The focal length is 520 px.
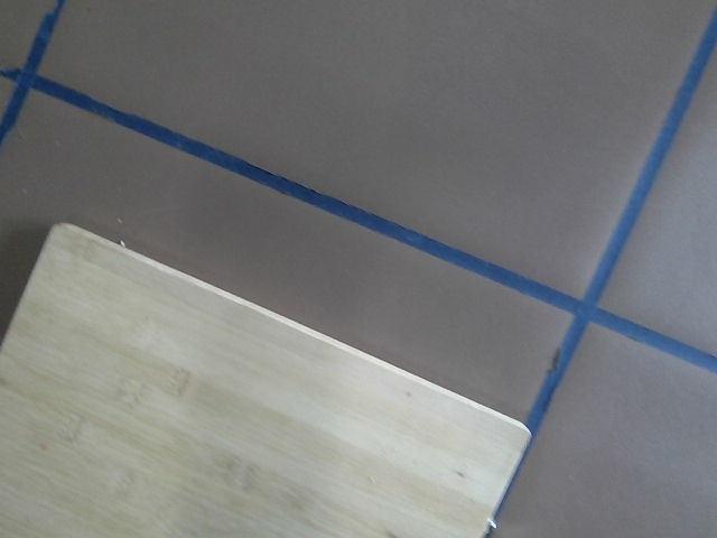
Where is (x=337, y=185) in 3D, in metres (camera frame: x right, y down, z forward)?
(-0.015, -0.054, 0.345)

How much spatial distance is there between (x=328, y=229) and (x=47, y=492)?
9.82 inches

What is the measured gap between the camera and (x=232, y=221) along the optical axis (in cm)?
34.7

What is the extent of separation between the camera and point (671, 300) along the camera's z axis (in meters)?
0.34

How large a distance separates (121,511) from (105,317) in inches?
4.96

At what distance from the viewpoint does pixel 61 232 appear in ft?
1.12

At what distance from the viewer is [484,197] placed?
1.125 feet

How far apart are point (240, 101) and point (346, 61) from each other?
0.07m

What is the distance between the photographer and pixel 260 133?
34.6cm

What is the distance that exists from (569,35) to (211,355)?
31.5cm

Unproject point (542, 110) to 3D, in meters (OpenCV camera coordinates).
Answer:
(0.120, -0.103, 0.341)

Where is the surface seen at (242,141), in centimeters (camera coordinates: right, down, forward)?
(-7.8, -8.4, 34.6)

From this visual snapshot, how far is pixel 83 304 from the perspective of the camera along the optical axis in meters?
0.34

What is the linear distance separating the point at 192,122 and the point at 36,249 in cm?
13.7

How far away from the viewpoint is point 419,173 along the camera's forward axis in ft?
1.13

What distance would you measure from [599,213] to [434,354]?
144 millimetres

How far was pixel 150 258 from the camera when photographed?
13.74 inches

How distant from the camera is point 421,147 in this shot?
343 mm
